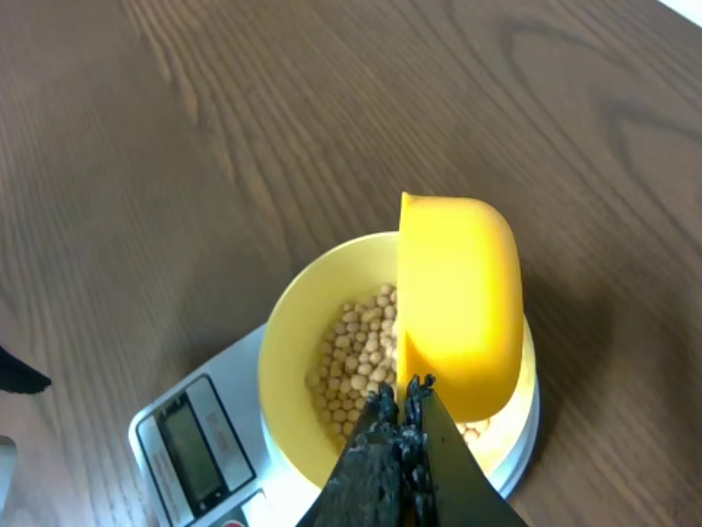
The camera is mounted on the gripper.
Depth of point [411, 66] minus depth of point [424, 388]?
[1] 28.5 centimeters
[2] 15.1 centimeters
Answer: 1
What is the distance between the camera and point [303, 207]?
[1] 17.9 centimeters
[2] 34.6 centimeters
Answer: 2
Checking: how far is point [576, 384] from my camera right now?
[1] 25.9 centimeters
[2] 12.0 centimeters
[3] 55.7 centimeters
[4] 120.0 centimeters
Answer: 1
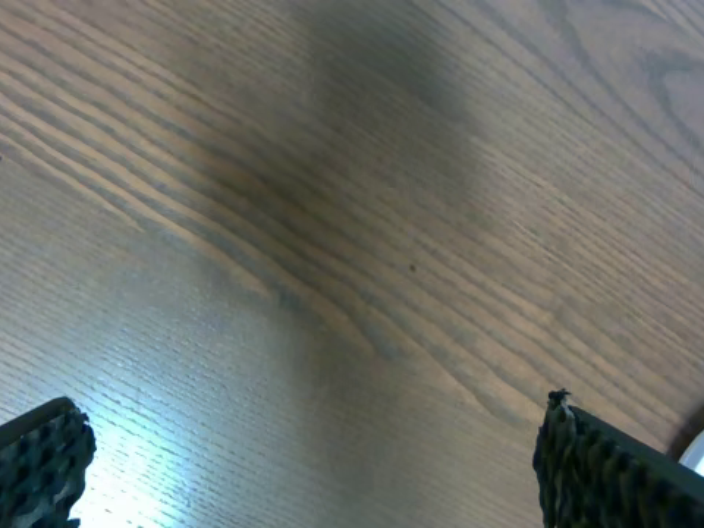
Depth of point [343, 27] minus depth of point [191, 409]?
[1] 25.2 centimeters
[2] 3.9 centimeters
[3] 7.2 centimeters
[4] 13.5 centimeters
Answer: 2
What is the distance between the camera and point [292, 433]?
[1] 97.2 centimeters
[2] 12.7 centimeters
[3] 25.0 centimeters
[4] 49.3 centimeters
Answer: 3
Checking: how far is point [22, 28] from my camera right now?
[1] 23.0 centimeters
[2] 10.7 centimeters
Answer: 1
